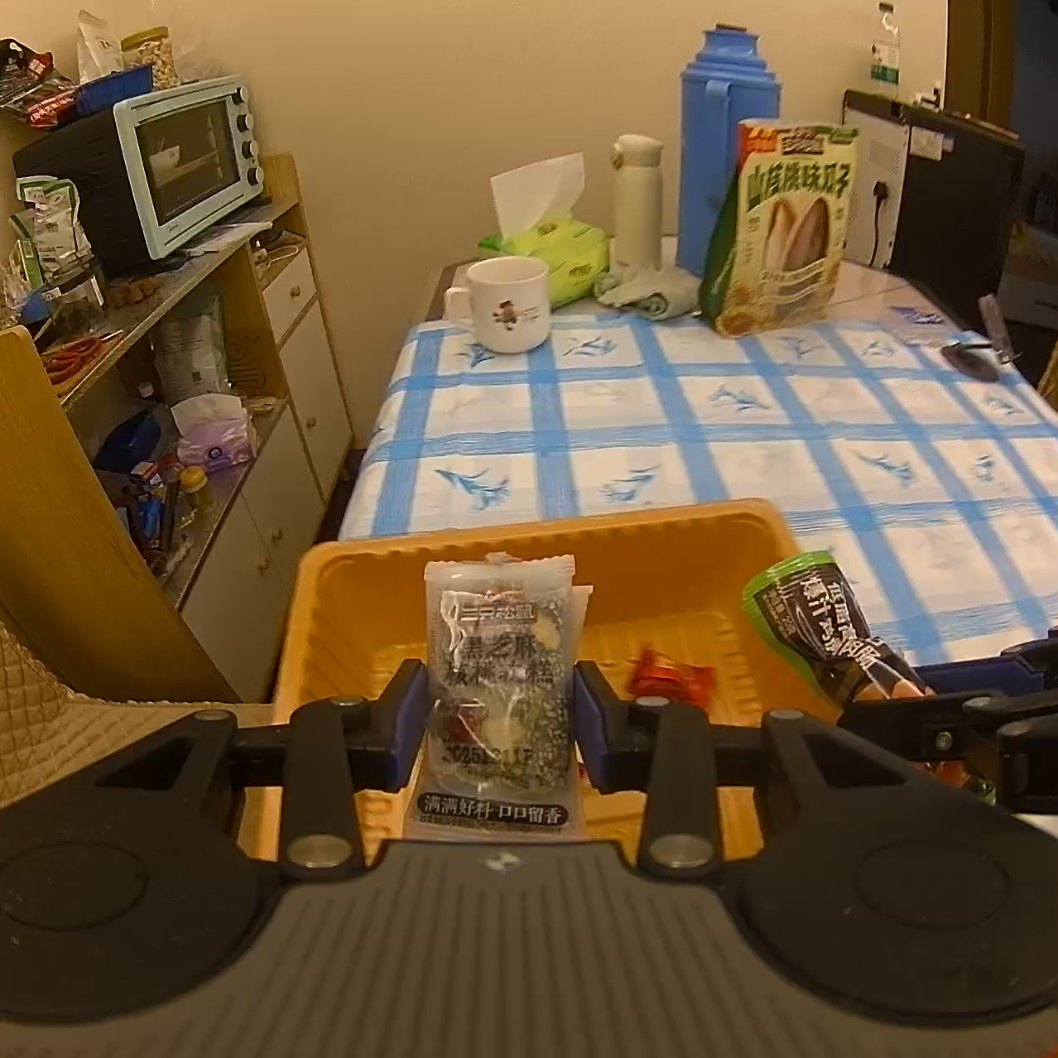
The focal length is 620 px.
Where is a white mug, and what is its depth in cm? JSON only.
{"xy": [501, 304], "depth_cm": 57.3}
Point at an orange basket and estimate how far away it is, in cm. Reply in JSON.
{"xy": [666, 573], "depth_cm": 34.4}
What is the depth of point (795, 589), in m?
0.186
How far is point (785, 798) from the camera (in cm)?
6.9
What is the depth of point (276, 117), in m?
1.055
